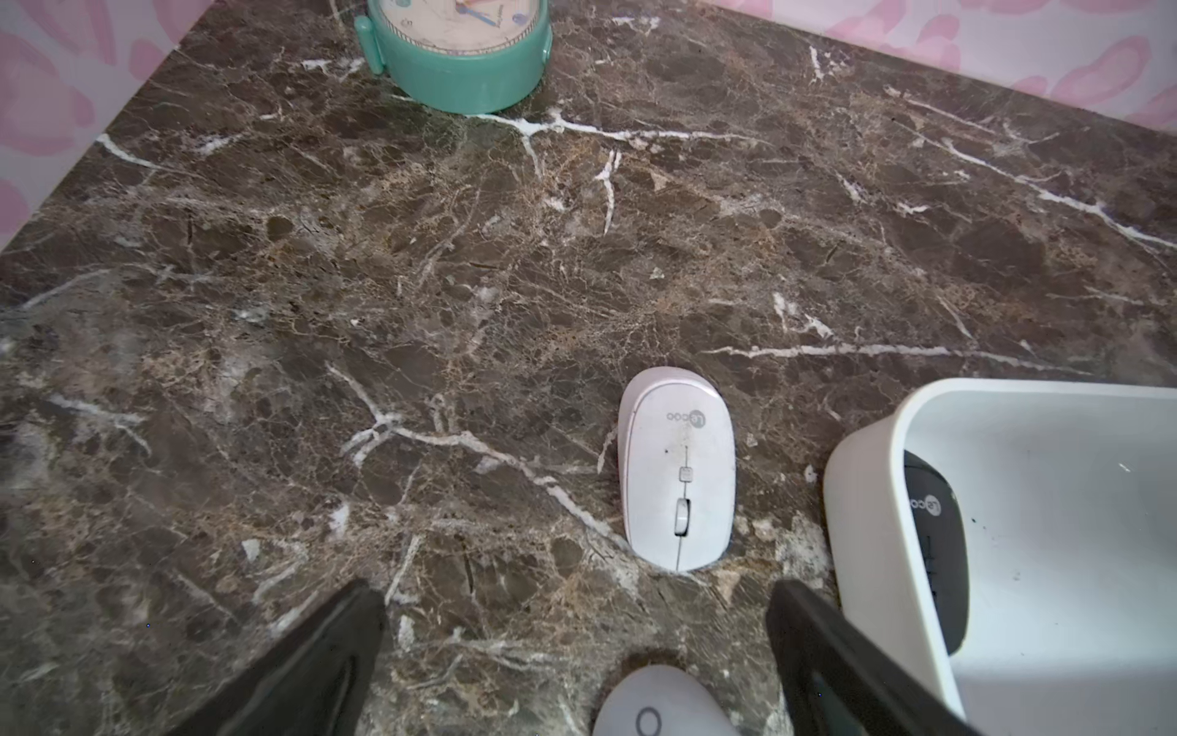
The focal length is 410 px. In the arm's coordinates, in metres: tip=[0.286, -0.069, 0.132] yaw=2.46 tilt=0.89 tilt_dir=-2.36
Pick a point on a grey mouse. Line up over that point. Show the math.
Grey mouse: pixel (656, 704)
Going straight down, the gripper lands at: (545, 578)
Offset right in the image: about 0.047 m
Offset up in the image: about -0.045 m
Image right, in the arm's axes = (cos(yaw), sin(yaw)) = (cos(2.46), sin(2.46)) = (-0.777, 0.630)
Image up, in the arm's axes = (-sin(yaw), cos(yaw)) = (-0.630, -0.777)
Move = offset right * image right + offset up * image up = 0.047 * (-0.777, 0.630) + (-0.045) * (-0.630, -0.777) = (-0.008, 0.065) m
New position = tip + move = (0.286, -0.069) + (-0.008, 0.065) = (0.278, -0.004) m
Length of the move = sqrt((-0.008)^2 + 0.065^2) = 0.065 m
Already lined up (within 0.02 m)? 0.065 >= 0.02, so no
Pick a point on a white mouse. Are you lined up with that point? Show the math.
White mouse: pixel (677, 468)
Going straight down, the gripper lands at: (545, 578)
Offset right in the image: about 0.061 m
Offset up in the image: about 0.046 m
Image right, in the arm's axes = (cos(yaw), sin(yaw)) = (cos(2.46), sin(2.46)) = (-0.777, 0.630)
Image up, in the arm's axes = (-sin(yaw), cos(yaw)) = (-0.630, -0.777)
Move = offset right * image right + offset up * image up = 0.061 * (-0.777, 0.630) + 0.046 * (-0.630, -0.777) = (-0.076, 0.003) m
New position = tip + move = (0.286, -0.069) + (-0.076, 0.003) = (0.210, -0.066) m
Length of the move = sqrt((-0.076)^2 + 0.003^2) = 0.076 m
Lined up (within 0.02 m)? 0.076 >= 0.02, so no
